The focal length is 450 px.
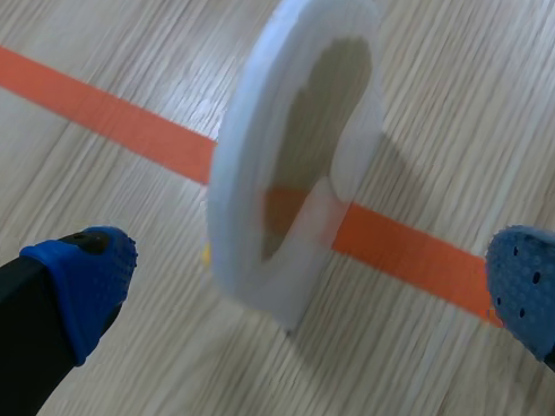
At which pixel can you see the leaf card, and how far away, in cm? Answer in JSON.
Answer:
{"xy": [295, 139], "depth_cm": 9.7}

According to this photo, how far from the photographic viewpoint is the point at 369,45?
12.4 centimetres

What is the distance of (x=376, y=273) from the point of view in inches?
6.43

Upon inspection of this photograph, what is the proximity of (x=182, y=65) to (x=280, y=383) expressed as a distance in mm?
148

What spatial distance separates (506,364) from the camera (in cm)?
14.5

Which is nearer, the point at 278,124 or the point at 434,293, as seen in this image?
the point at 278,124

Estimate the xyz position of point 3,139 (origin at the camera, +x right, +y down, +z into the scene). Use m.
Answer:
(-0.135, -0.034, 0.218)

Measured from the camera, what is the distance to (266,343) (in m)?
0.163

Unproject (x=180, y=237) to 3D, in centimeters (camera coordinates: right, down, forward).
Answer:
(-4.0, 1.2, 18.3)

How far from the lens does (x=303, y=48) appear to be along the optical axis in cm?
8.7

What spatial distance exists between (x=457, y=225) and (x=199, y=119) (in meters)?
0.117

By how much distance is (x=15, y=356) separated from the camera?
74 mm

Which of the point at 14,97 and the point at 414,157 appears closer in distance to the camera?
the point at 414,157

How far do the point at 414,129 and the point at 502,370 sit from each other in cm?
9.4

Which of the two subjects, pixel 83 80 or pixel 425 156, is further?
pixel 83 80

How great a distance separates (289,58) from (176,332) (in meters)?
0.123

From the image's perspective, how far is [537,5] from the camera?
18.5 cm

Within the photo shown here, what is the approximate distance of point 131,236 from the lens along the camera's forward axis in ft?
0.617
